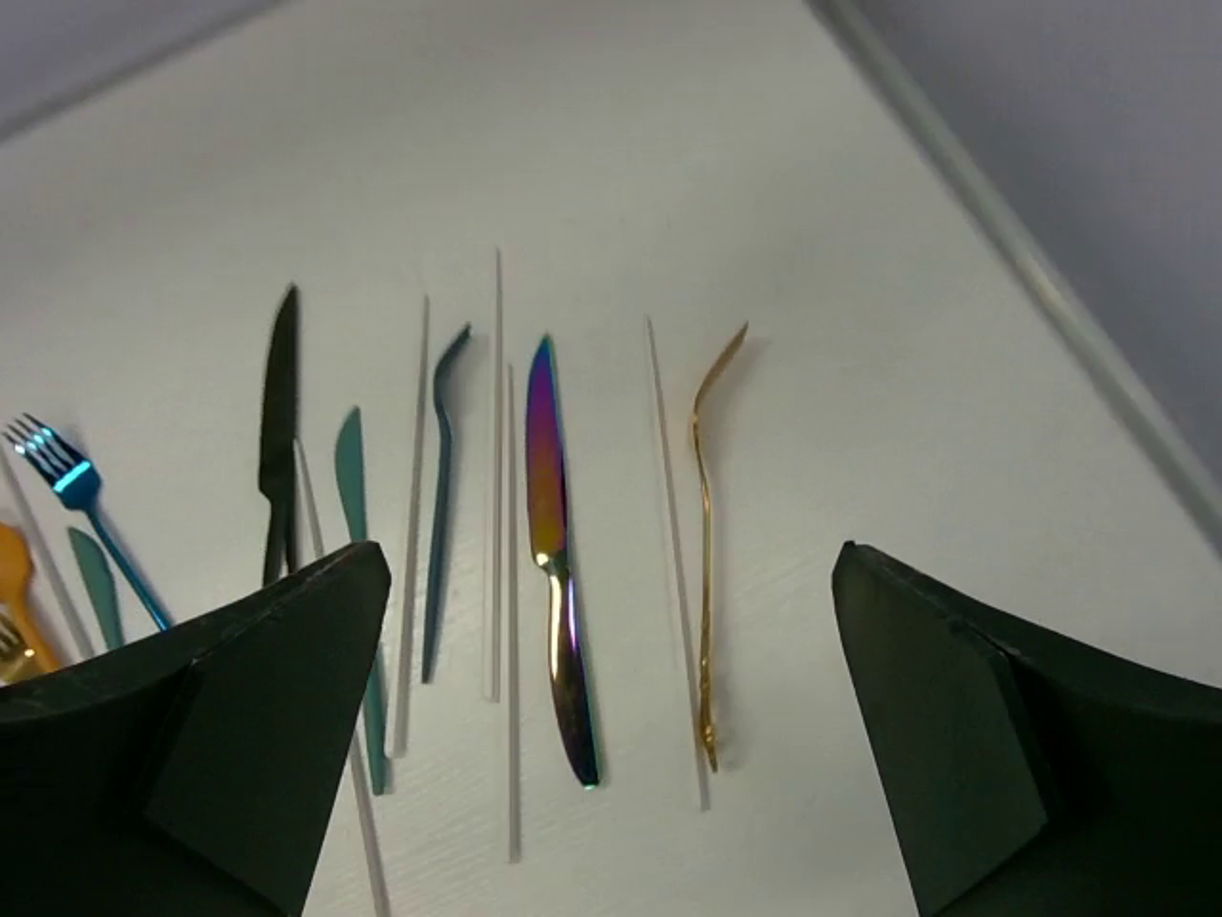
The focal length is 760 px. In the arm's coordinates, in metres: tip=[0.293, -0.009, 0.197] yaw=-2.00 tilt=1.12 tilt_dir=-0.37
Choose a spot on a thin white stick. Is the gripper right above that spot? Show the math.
Thin white stick: pixel (680, 625)
Where the gripper would land: (665, 617)
Gap right in the picture ≈ 0.007 m
Gap up in the picture ≈ -0.004 m
Picture right, in the arm's axes = (cos(yaw), sin(yaw)) = (cos(-2.00), sin(-2.00)) = (-0.416, -0.909)
Picture up, in the arm's axes = (-sin(yaw), cos(yaw)) = (0.909, -0.416)
Move = gap right · picture right + gap up · picture up = 0.007 · (-0.416, -0.909) + (-0.004) · (0.909, -0.416) = (-0.007, -0.005) m
New position = tip + move = (0.293, -0.009) + (-0.007, -0.005) = (0.286, -0.014) m
Length of the move = √((-0.007)² + (-0.005)²) = 0.009 m
Lined up (within 0.02 m)? 0.009 < 0.02, so yes
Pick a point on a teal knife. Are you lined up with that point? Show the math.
Teal knife: pixel (350, 447)
Where the gripper would land: (665, 617)
Gap right in the picture ≈ -0.159 m
Gap up in the picture ≈ 0.086 m
Picture right, in the arm's axes = (cos(yaw), sin(yaw)) = (cos(-2.00), sin(-2.00)) = (-0.416, -0.909)
Picture up, in the arm's axes = (-sin(yaw), cos(yaw)) = (0.909, -0.416)
Move = gap right · picture right + gap up · picture up = -0.159 · (-0.416, -0.909) + 0.086 · (0.909, -0.416) = (0.144, 0.109) m
New position = tip + move = (0.293, -0.009) + (0.144, 0.109) = (0.437, 0.100) m
Length of the move = √(0.144² + 0.109²) = 0.181 m
Lined up (within 0.02 m)? 0.181 ≥ 0.02, so no
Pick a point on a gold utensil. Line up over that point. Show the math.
Gold utensil: pixel (736, 342)
Where the gripper would land: (665, 617)
Gap right in the picture ≈ 0.038 m
Gap up in the picture ≈ 0.133 m
Picture right, in the arm's axes = (cos(yaw), sin(yaw)) = (cos(-2.00), sin(-2.00)) = (-0.416, -0.909)
Picture up, in the arm's axes = (-sin(yaw), cos(yaw)) = (0.909, -0.416)
Move = gap right · picture right + gap up · picture up = 0.038 · (-0.416, -0.909) + 0.133 · (0.909, -0.416) = (0.105, -0.090) m
New position = tip + move = (0.293, -0.009) + (0.105, -0.090) = (0.398, -0.099) m
Length of the move = √(0.105² + (-0.090)²) = 0.138 m
Already lined up (within 0.02 m)? 0.138 ≥ 0.02, so no
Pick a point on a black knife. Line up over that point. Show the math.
Black knife: pixel (277, 476)
Where the gripper would land: (665, 617)
Gap right in the picture ≈ -0.196 m
Gap up in the picture ≈ 0.072 m
Picture right, in the arm's axes = (cos(yaw), sin(yaw)) = (cos(-2.00), sin(-2.00)) = (-0.416, -0.909)
Picture up, in the arm's axes = (-sin(yaw), cos(yaw)) = (0.909, -0.416)
Move = gap right · picture right + gap up · picture up = -0.196 · (-0.416, -0.909) + 0.072 · (0.909, -0.416) = (0.147, 0.148) m
New position = tip + move = (0.293, -0.009) + (0.147, 0.148) = (0.440, 0.139) m
Length of the move = √(0.147² + 0.148²) = 0.209 m
Already lined up (within 0.02 m)? 0.209 ≥ 0.02, so no
